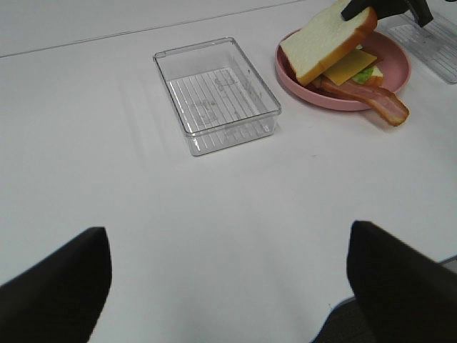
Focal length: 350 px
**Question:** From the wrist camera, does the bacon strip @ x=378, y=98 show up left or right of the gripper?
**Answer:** Right

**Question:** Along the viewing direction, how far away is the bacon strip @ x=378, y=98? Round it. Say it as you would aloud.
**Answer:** Forty-nine centimetres

